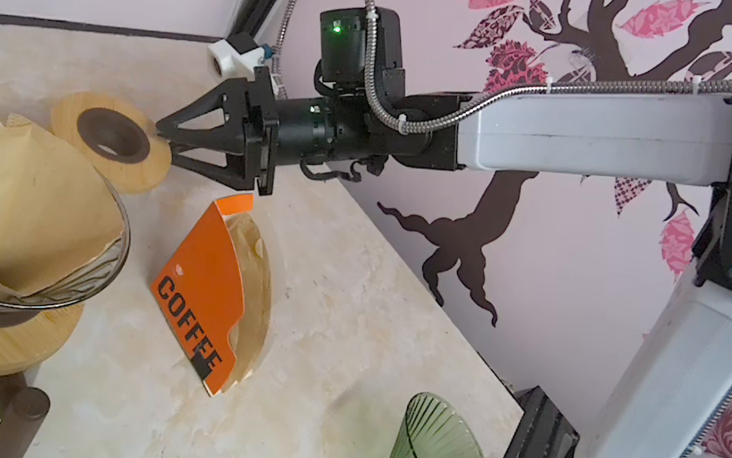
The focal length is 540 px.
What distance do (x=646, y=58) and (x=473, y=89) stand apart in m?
0.21

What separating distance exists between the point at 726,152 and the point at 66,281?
1.293 ft

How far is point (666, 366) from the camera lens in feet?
1.32

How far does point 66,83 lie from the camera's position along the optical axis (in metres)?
0.57

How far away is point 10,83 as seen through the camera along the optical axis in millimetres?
513

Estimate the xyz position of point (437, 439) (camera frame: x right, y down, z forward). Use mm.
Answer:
(64, 187, 522)

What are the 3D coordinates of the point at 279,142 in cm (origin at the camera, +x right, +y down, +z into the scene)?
(-7.7, -7.1, 46.0)

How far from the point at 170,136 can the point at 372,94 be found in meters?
0.18

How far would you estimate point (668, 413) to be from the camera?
40.9 cm

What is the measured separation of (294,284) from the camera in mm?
616

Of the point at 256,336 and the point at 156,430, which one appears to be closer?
the point at 156,430

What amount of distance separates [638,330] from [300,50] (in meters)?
0.65

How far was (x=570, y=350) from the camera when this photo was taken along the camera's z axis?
806mm

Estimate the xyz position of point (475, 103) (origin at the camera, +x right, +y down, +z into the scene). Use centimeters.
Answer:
(8.2, -9.1, 42.5)

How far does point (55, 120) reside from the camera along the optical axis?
1.274 ft

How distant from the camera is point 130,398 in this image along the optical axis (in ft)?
1.32

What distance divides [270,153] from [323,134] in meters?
0.05

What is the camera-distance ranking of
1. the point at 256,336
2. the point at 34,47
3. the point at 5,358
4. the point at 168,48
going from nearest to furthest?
the point at 5,358
the point at 256,336
the point at 34,47
the point at 168,48

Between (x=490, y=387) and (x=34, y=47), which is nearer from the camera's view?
(x=34, y=47)

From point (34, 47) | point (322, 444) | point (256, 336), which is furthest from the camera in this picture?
point (34, 47)

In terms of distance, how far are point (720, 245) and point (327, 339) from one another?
367mm

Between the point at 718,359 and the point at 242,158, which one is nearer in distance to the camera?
the point at 718,359

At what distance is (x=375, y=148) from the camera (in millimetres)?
471
